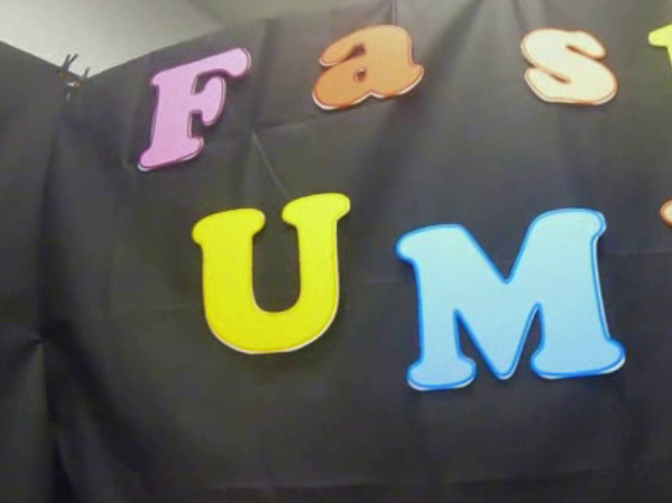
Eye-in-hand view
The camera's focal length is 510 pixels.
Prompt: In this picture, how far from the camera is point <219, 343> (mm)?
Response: 980 millimeters

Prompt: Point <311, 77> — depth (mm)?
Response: 1127 millimeters

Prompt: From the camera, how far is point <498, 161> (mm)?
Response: 907 millimeters

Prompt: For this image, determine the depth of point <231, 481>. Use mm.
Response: 882 millimeters

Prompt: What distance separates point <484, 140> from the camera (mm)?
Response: 929 millimeters

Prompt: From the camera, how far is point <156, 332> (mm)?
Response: 1031 millimeters

